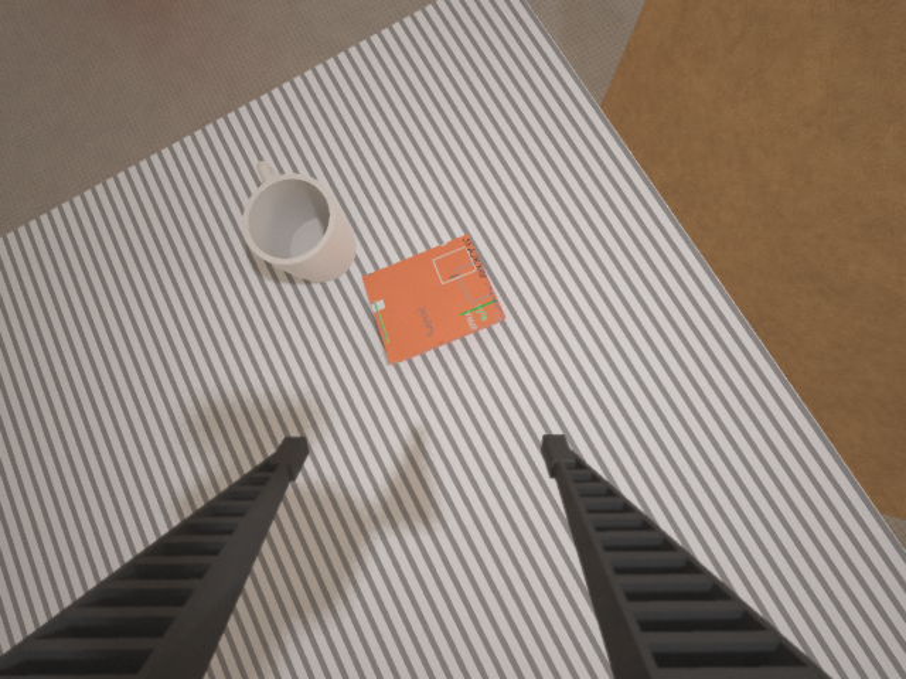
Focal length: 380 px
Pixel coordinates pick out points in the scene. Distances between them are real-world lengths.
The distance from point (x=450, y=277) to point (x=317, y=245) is 12.1 cm.
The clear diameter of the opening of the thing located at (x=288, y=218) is 6.9 cm.
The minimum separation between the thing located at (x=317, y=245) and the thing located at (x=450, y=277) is 1.5 cm.
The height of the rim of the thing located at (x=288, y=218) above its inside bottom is 6.2 cm.
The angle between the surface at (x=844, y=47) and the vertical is 0 degrees.
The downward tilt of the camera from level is 81 degrees.
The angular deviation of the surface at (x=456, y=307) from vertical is 80 degrees.
